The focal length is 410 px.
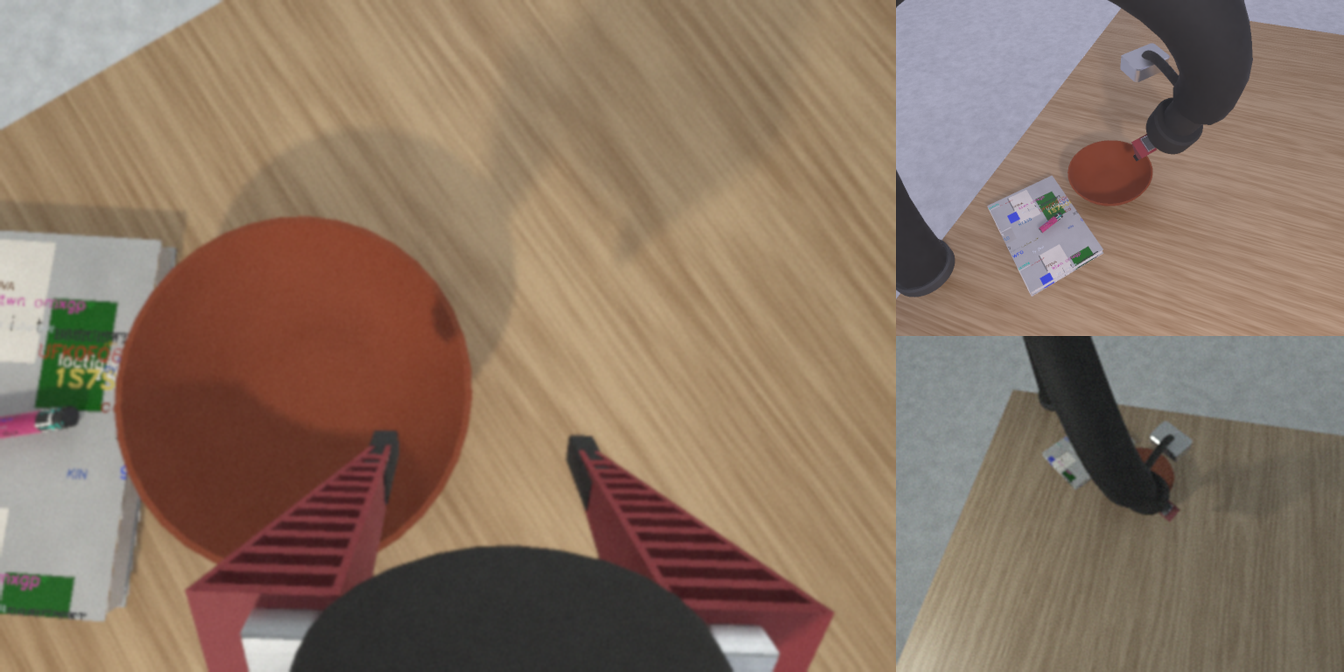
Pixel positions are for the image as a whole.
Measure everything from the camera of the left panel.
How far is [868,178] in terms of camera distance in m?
0.230

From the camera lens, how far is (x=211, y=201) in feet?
0.757

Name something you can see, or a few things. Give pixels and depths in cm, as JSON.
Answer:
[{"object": "battery", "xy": [38, 422], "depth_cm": 19.4}, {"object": "book", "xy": [78, 467], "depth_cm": 20.2}, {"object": "bowl", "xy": [287, 379], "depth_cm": 21.5}]

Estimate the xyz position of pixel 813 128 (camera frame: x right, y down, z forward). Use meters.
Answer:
(0.206, -0.117, 0.233)

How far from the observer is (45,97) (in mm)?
1230

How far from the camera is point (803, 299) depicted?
222mm

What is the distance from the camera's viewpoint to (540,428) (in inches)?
8.49

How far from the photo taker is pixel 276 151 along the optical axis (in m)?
0.234

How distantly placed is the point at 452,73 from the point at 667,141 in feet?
0.420

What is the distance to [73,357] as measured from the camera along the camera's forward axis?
208 mm

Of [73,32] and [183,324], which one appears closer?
[183,324]

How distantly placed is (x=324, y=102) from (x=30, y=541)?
0.268 meters

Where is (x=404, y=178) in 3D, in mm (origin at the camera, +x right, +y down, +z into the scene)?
(-25, -89, 232)

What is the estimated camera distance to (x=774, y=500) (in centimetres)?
21.1

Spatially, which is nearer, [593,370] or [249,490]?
[249,490]

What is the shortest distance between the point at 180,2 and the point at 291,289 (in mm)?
1621

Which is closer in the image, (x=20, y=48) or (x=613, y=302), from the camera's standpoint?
(x=613, y=302)

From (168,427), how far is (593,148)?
26.1 centimetres
